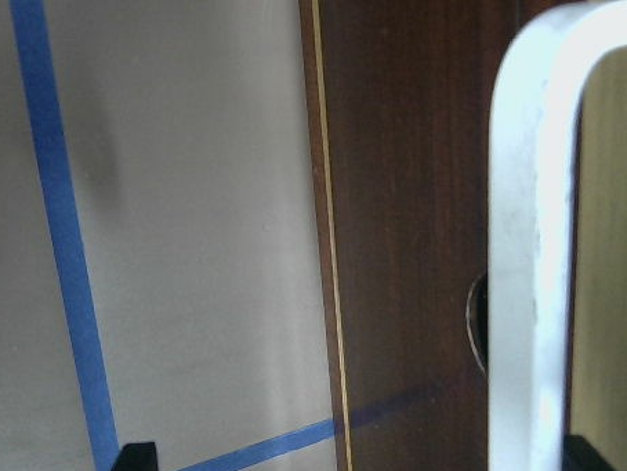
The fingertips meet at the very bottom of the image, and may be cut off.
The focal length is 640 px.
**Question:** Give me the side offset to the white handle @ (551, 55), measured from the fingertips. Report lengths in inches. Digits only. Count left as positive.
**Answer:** -1.1

